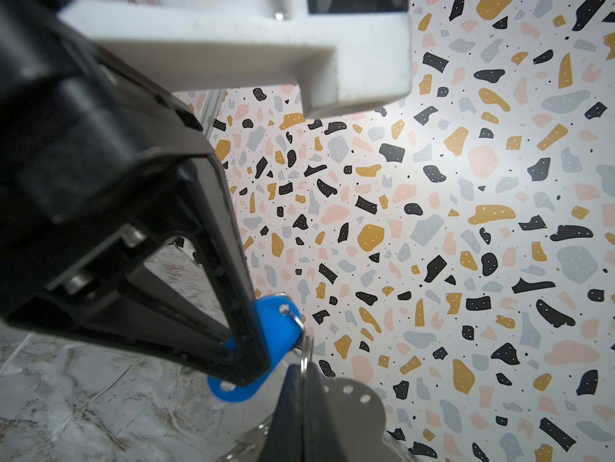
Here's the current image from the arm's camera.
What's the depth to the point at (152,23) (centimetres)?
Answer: 5.6 centimetres
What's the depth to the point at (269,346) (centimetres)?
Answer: 10.4 centimetres
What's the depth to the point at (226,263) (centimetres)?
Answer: 8.2 centimetres
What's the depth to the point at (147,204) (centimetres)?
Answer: 6.6 centimetres
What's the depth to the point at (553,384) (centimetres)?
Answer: 48.4 centimetres
